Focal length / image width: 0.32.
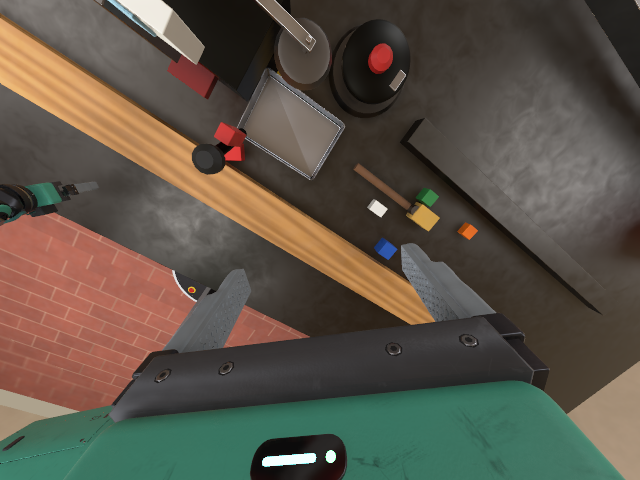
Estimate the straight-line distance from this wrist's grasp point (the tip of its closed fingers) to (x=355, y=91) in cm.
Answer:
61.2

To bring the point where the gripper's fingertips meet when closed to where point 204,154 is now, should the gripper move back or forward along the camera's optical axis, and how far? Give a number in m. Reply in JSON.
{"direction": "forward", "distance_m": 0.255}

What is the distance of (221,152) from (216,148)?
0.47 inches

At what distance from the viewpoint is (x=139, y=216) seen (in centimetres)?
75.6

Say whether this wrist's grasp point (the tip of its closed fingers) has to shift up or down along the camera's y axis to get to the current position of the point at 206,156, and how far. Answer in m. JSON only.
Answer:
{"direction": "up", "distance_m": 0.174}

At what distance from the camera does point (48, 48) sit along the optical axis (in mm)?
558

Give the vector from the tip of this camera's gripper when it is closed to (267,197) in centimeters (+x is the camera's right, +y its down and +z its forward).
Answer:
(-16.8, -15.5, 56.0)

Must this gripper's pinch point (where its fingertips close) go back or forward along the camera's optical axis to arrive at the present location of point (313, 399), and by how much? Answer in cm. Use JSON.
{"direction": "back", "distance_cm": 10.5}

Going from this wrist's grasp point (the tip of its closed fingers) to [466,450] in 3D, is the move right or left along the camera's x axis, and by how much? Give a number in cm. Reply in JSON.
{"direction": "right", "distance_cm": 2.5}

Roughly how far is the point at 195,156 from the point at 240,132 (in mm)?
119

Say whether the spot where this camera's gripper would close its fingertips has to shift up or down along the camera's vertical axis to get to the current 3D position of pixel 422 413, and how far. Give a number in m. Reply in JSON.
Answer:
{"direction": "down", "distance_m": 0.016}

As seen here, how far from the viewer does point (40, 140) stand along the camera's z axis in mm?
658

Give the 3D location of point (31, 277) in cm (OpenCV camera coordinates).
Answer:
(-208.6, 27.1, 165.0)

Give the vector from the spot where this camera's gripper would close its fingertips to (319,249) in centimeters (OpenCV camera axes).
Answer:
(-0.4, 1.3, 63.8)

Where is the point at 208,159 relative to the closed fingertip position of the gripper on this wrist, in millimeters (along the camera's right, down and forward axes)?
(-208, -170, 258)

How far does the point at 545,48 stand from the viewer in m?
0.694

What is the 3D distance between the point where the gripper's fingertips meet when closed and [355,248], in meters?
0.678

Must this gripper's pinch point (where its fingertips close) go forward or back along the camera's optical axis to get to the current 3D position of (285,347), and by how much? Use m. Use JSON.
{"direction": "back", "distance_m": 0.091}

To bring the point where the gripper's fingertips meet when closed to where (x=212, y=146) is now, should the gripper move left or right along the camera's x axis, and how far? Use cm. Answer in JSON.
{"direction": "left", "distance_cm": 20.2}
